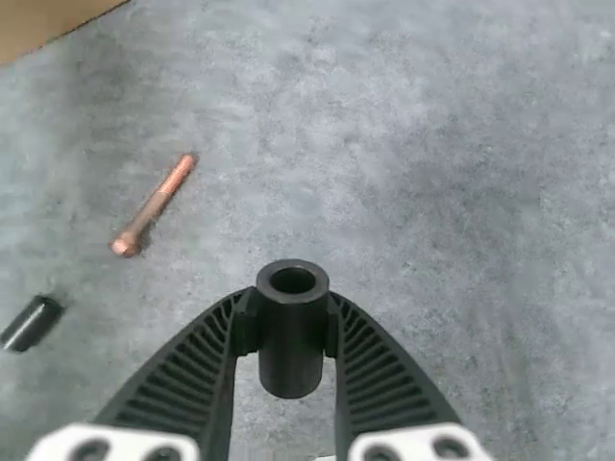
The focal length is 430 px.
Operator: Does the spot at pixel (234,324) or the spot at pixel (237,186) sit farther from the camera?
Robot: The spot at pixel (237,186).
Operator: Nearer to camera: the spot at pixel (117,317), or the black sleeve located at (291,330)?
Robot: The black sleeve located at (291,330).
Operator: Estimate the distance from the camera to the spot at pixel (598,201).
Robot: 0.248 m.
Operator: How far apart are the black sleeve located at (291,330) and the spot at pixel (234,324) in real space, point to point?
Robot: 0.015 m.
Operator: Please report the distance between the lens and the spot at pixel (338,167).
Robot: 0.266 m.
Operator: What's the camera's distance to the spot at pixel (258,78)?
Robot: 0.281 m.
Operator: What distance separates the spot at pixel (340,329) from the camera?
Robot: 0.115 m.
